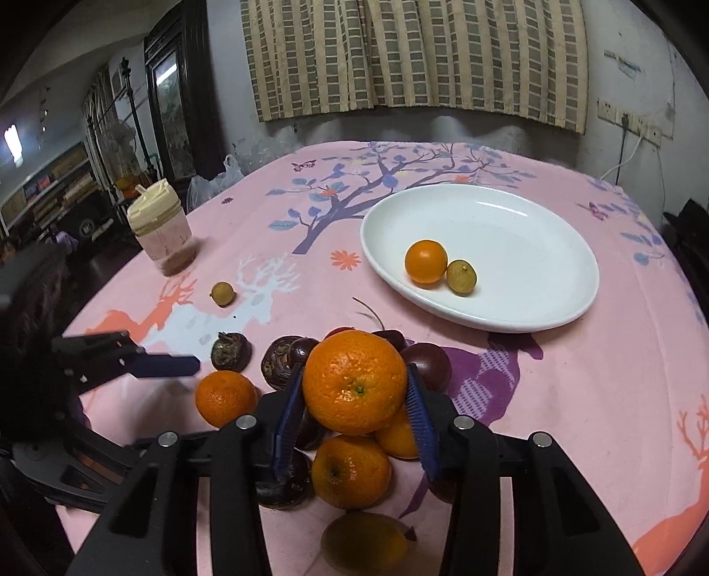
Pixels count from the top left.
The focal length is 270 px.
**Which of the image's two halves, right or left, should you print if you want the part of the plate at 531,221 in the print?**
right

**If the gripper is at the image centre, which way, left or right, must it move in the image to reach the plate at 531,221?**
right

